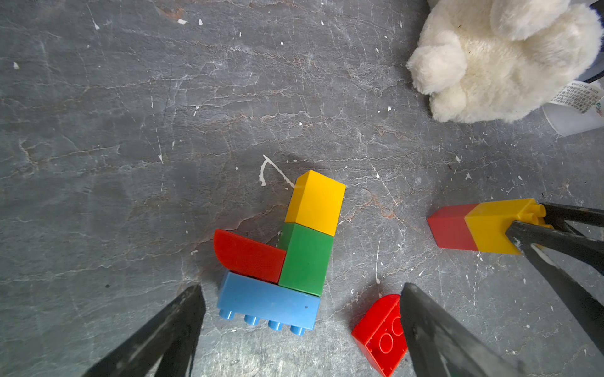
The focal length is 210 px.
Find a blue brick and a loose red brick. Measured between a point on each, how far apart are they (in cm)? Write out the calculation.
Blue brick: pixel (268, 303), depth ~ 13.2 cm
Loose red brick: pixel (378, 333), depth ~ 16.6 cm
Difference across the image ~ 9.1 cm
Depth difference = 16.6 - 13.2 = 3.4 cm
Straight-line distance = sqrt(difference across the image**2 + depth difference**2) = sqrt(9.1**2 + 3.4**2) = 9.7 cm
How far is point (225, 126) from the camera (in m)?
0.174
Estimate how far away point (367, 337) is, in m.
0.161
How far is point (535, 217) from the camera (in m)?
0.159
